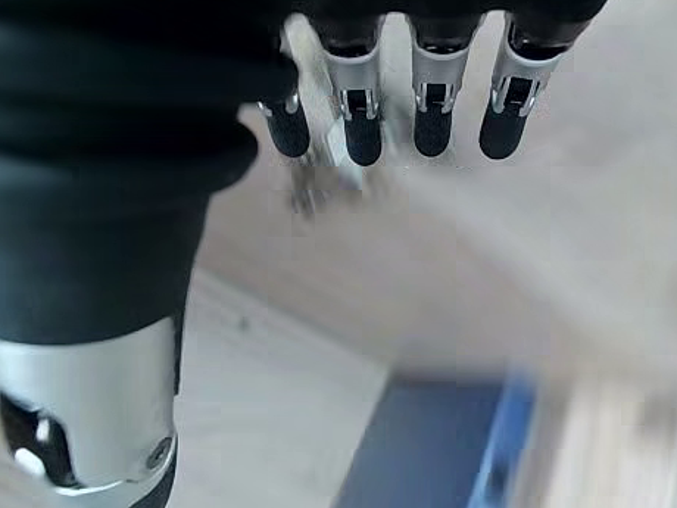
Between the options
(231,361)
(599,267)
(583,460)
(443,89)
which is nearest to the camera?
(443,89)

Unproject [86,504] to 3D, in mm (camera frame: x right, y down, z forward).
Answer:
(-52, 52, 96)

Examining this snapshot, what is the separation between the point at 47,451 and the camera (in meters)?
0.080

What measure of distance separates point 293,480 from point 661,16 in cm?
52.8

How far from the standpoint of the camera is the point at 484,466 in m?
0.366

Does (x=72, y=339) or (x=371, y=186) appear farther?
(x=371, y=186)

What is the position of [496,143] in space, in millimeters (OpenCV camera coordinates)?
(50, -34, 145)

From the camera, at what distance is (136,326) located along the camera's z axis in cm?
6.9

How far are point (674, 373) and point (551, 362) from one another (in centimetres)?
7.2

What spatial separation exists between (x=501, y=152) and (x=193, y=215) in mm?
115

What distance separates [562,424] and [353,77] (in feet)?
1.140

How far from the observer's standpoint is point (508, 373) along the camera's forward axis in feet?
1.183

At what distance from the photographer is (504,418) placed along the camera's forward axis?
1.243 feet

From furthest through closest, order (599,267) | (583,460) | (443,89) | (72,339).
1. (583,460)
2. (599,267)
3. (443,89)
4. (72,339)

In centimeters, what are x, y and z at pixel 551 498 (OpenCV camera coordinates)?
(15.8, 18.1, 34.2)

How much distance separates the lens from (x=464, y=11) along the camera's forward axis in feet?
0.264

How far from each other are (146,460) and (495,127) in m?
0.126

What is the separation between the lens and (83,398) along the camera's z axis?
74mm

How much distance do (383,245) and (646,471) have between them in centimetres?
22.7

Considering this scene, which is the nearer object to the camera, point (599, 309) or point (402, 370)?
point (599, 309)

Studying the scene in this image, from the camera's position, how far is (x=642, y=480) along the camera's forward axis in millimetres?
299

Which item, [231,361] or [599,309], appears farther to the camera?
[231,361]

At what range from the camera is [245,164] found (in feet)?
0.216
